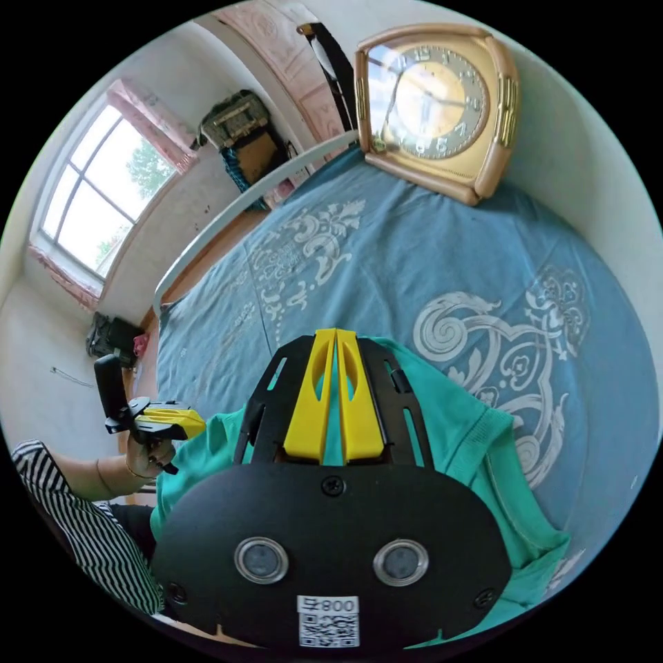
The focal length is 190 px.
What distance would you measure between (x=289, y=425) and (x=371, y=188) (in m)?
0.48

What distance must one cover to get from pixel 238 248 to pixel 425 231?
0.50m

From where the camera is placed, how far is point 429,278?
0.782 feet

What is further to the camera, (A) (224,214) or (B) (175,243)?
(B) (175,243)

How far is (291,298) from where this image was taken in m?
0.33

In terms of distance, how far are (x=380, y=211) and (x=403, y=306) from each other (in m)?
0.21

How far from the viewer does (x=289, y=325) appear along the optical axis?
30.7 centimetres

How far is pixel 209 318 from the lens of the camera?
42.3cm

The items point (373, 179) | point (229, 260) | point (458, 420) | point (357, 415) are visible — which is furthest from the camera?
point (229, 260)

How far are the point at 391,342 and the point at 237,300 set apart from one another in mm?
347

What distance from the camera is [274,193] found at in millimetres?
1441

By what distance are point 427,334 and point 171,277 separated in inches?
28.28

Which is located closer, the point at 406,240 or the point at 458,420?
the point at 458,420

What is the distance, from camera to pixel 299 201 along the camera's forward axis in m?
0.46

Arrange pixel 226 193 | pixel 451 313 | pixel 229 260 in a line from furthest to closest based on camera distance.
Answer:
pixel 226 193 → pixel 229 260 → pixel 451 313

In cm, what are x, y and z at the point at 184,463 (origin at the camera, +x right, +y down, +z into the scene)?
(-31.2, 26.5, 27.5)

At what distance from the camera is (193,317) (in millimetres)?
463

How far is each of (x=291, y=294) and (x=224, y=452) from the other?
0.30 m

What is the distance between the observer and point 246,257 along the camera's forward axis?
453mm

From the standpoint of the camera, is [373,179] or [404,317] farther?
[373,179]

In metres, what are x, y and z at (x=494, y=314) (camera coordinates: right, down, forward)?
(0.193, -0.026, 0.187)

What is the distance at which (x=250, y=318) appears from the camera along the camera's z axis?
355mm

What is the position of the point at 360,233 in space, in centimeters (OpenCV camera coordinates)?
(4.7, -18.5, 31.9)
